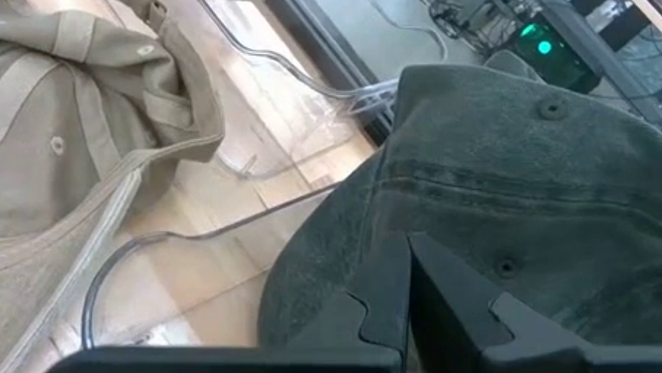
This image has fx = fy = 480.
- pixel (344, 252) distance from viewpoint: 22.7 cm.
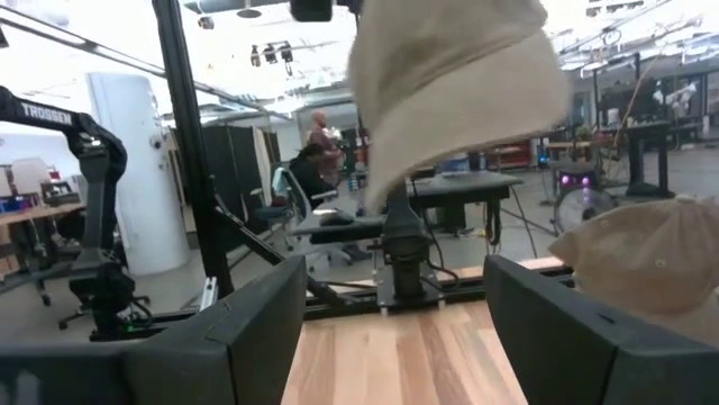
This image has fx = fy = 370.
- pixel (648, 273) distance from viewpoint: 36.3 cm.
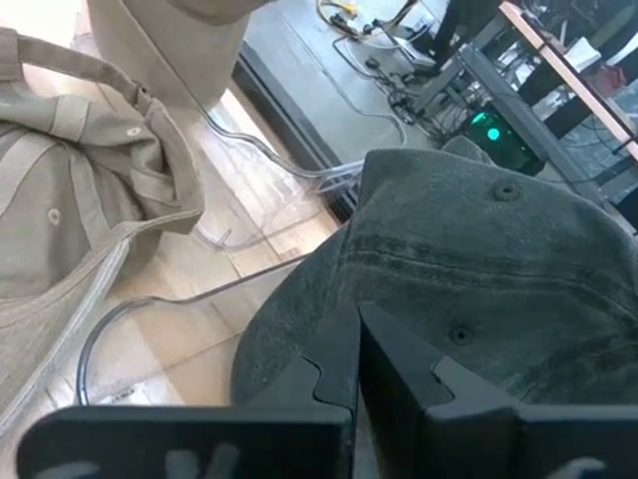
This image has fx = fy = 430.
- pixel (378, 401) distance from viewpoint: 8.3 cm.
